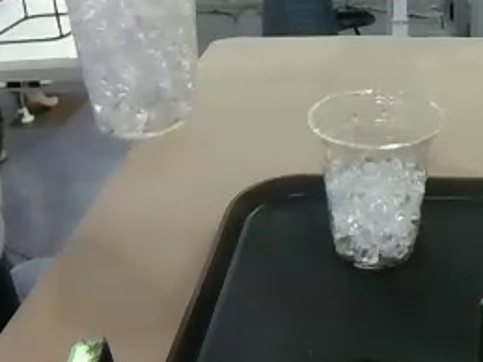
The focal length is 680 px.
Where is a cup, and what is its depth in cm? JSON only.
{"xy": [375, 191], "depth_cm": 42.9}
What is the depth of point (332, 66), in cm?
82.2
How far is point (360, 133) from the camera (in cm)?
47.3
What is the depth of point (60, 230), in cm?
211.5
